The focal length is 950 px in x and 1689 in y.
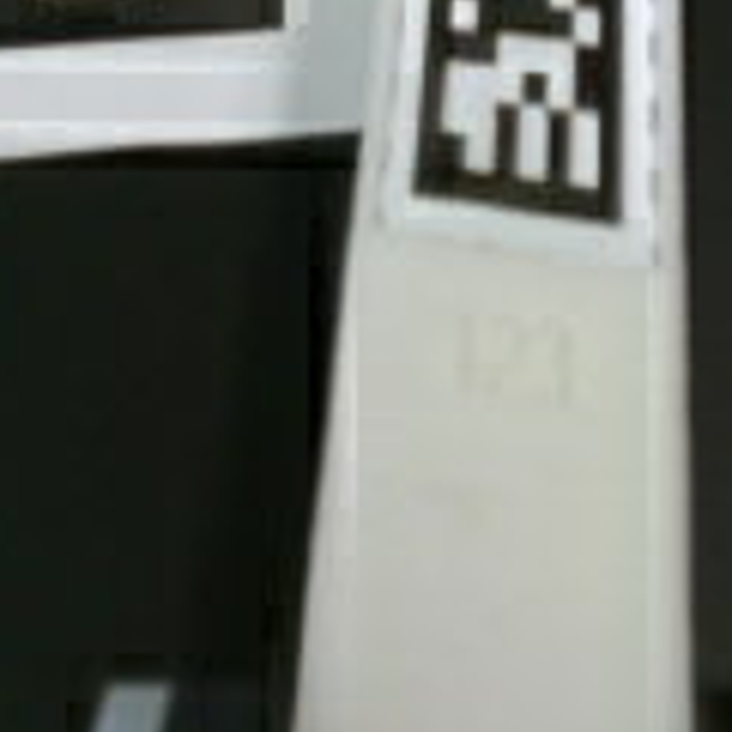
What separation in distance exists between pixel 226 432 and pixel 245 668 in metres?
0.02

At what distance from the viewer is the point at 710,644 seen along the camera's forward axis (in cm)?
10.5

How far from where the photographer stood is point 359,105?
13.1 cm

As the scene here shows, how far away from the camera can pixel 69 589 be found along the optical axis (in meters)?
0.11

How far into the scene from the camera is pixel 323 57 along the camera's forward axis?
134 mm

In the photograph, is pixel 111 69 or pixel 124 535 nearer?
pixel 124 535

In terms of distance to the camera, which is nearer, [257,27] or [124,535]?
[124,535]

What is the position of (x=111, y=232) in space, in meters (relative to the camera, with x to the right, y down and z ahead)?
(-0.034, -0.010, 0.128)

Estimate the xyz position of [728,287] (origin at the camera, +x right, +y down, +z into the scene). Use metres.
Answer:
(0.046, -0.006, 0.118)

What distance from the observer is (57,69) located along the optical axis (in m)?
0.14

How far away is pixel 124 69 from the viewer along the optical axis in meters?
0.14

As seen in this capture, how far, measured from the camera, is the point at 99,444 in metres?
0.12

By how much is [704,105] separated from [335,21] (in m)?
0.05

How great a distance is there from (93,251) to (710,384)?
0.260ft

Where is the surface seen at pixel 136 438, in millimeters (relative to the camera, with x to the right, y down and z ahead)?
(-28, 5, 119)

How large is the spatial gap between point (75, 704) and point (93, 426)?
0.065ft

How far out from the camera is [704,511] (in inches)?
4.32

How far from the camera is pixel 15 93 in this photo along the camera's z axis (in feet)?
0.45

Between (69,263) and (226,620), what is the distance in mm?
37
